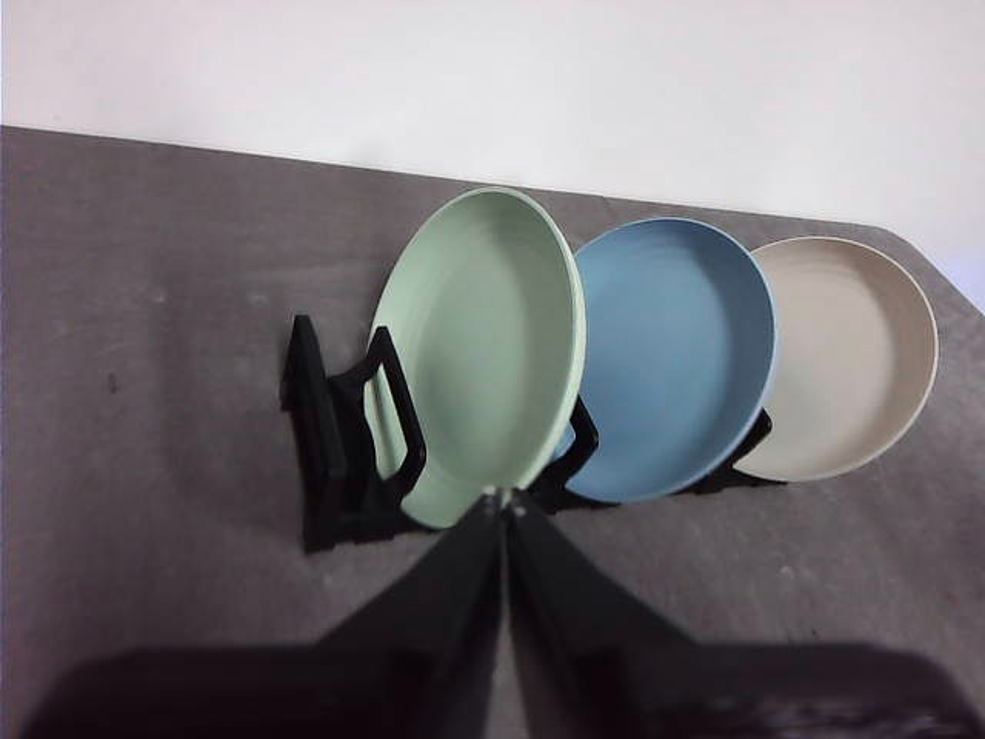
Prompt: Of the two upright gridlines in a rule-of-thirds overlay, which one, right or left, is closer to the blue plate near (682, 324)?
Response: right

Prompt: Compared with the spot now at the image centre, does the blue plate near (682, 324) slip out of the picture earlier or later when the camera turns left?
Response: earlier

